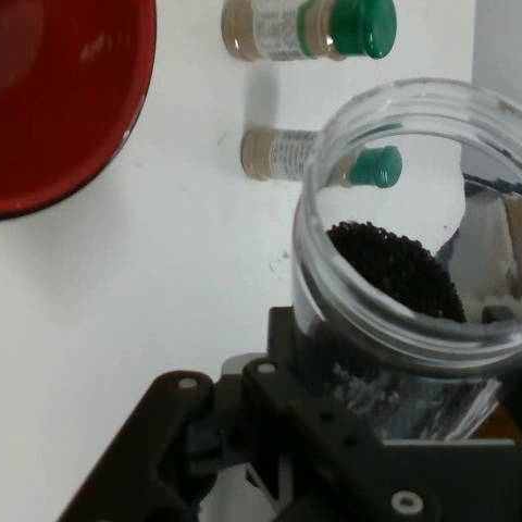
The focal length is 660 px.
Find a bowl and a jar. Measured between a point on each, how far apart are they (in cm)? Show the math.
Bowl: at (44, 78), depth ≈ 27.8 cm
Jar: at (273, 29), depth ≈ 38.3 cm
Offset across the image ≈ 11.0 cm
Depth offset = 38.3 - 27.8 = 10.5 cm
Distance = sqrt(offset across the image^2 + depth offset^2) = sqrt(11.0^2 + 10.5^2) = 15.2 cm
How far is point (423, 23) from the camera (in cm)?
63.6
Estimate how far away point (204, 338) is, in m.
0.437
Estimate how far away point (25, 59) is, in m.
0.279
